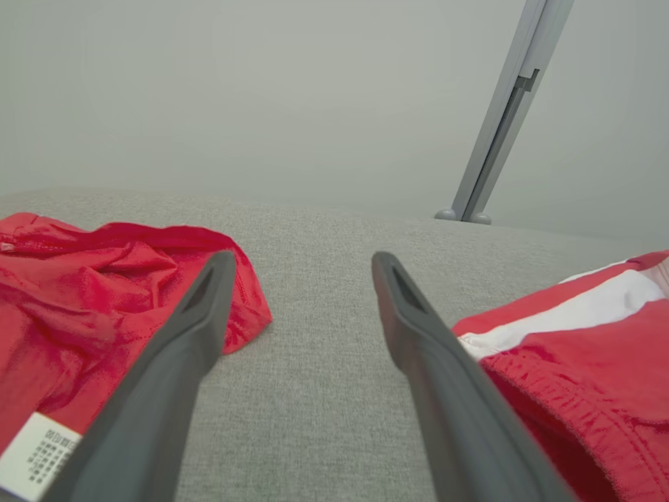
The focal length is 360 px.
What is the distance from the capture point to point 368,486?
0.164m

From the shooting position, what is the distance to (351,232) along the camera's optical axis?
13.59 inches

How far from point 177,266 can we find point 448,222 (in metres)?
0.280

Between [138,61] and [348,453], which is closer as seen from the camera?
[348,453]

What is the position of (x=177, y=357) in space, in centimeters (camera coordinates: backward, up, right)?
(-7.2, -2.1, -3.1)

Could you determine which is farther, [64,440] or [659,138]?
[659,138]

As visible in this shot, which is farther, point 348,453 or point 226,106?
point 226,106

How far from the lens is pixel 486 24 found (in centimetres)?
54.3

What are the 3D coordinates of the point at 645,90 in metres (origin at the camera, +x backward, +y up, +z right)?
(-0.601, 0.267, 0.518)

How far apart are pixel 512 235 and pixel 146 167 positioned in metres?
0.614

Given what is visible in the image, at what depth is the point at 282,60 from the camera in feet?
1.837

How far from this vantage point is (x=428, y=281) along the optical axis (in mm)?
292

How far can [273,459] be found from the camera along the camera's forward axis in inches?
6.57

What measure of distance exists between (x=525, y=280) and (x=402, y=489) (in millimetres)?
211

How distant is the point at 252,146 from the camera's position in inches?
25.09

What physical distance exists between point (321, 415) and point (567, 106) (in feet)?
2.200

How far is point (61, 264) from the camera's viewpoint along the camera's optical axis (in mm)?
186
